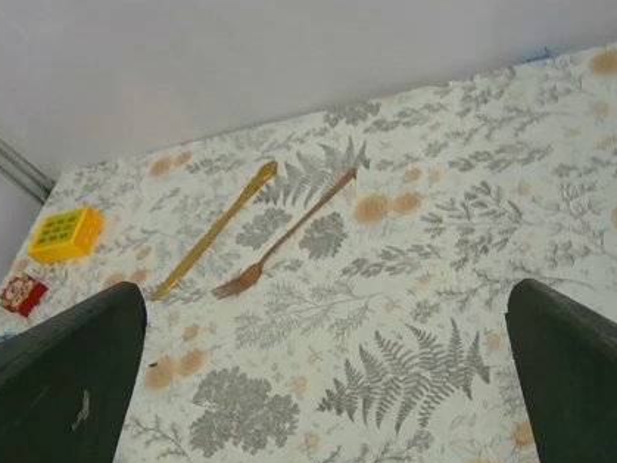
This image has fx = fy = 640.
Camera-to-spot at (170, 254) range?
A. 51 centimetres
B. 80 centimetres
B
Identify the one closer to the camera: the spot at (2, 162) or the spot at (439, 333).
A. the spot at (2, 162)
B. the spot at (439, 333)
B
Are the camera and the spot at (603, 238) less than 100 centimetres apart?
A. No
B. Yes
B
